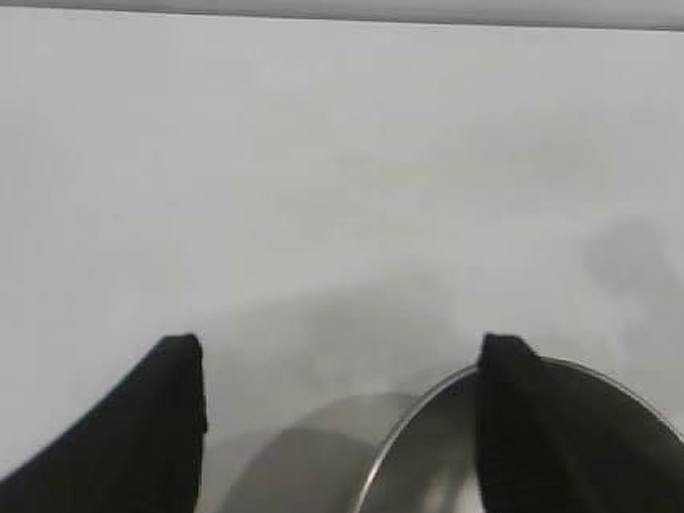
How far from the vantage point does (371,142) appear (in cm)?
45.8

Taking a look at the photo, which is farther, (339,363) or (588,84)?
(588,84)

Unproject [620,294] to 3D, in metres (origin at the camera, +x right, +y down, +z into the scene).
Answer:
(0.163, 0.022, 0.493)

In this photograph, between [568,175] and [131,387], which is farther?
[568,175]

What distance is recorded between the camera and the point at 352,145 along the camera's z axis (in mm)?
451

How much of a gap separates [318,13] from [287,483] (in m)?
0.272

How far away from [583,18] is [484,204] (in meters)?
0.211

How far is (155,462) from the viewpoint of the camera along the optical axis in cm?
9.6

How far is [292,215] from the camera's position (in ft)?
1.348

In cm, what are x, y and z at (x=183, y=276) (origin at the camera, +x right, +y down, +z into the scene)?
(-6.9, 0.9, 36.6)

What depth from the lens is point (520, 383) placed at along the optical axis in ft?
0.339

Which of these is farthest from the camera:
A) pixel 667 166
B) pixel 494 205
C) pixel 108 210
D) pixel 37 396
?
pixel 667 166

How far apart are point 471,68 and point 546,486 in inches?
18.14

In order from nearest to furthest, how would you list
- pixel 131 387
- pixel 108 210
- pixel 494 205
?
1. pixel 131 387
2. pixel 108 210
3. pixel 494 205

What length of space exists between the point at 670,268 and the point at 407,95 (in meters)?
0.199

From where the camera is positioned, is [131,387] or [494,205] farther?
[494,205]

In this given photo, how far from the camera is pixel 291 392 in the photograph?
1.212 feet

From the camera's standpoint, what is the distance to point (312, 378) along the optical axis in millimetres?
378

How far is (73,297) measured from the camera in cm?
33.6

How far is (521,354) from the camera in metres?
0.111

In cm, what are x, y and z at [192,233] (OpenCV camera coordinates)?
(-6.8, -1.1, 37.8)

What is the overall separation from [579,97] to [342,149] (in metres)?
0.205

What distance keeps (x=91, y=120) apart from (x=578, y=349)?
0.918 ft
